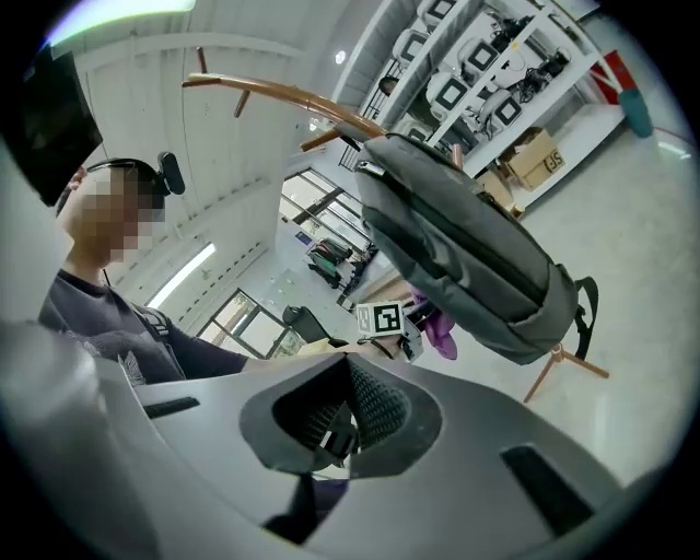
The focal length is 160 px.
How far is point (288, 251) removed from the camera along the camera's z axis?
4.161m

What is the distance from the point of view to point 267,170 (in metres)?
2.244

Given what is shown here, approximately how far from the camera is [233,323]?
123.72 inches

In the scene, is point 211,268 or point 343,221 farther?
point 343,221

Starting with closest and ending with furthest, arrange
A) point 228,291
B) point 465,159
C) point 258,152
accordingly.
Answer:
1. point 465,159
2. point 258,152
3. point 228,291

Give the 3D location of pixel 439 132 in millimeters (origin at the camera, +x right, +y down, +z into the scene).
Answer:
(638, -997, 860)

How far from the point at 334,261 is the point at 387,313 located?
3807mm

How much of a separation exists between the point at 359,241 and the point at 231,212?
4.243 meters

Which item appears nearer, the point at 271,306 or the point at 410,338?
the point at 410,338

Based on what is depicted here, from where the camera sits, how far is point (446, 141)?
4.041 feet

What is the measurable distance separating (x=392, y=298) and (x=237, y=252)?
3.199m

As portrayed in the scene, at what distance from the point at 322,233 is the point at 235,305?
3254mm

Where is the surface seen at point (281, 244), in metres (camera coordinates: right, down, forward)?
(-1.753, -0.806, 4.163)

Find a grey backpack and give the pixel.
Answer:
(469, 257)

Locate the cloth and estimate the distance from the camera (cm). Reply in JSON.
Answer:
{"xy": [444, 327], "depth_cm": 32.7}

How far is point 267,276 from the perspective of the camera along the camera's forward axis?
3.723 metres

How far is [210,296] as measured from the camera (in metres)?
2.872

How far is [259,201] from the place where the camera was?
2688mm

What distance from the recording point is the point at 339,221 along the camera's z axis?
574.5cm
